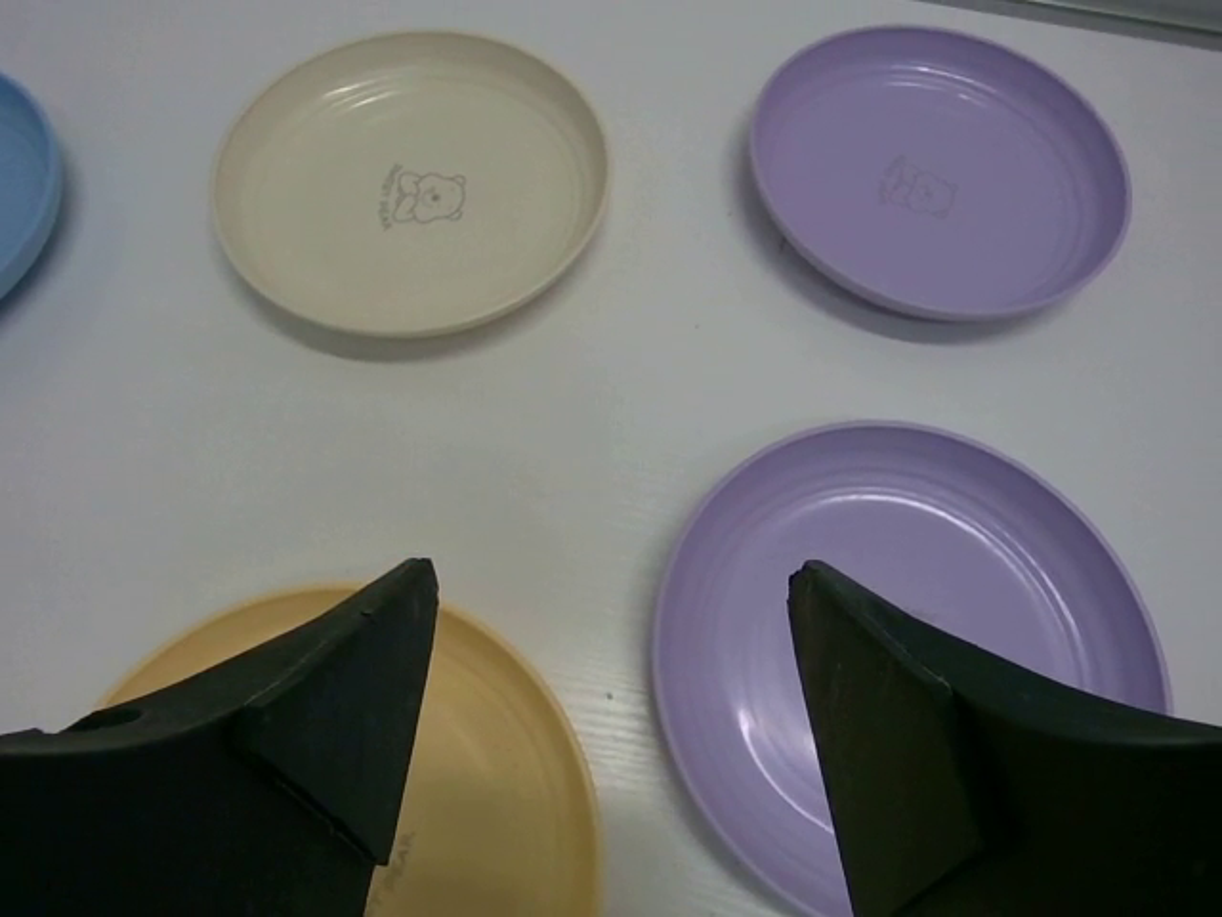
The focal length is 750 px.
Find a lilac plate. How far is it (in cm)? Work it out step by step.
Position in the image: (927, 163)
Edges: (752, 121), (1125, 228)
Size in the image = √((1125 − 752)² + (228 − 121)²) = 388 px
Actual size ≈ 19.7 cm
Distance from the camera = focal length × actual size ÷ size in the image = 750 × 19.7 ÷ 388 = 38.1 cm
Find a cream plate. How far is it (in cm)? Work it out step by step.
Position in the image: (413, 182)
Edges: (212, 184), (606, 184)
Size in the image = 606 − 212 = 394 px
Actual size ≈ 19.6 cm
Distance from the camera = focal length × actual size ÷ size in the image = 750 × 19.6 ÷ 394 = 37.3 cm
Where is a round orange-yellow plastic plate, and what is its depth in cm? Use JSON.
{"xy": [499, 822], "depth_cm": 27.5}
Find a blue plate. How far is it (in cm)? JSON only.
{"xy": [31, 167], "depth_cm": 38.8}
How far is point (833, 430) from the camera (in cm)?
32.0
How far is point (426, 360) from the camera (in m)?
0.357
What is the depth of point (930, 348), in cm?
37.1
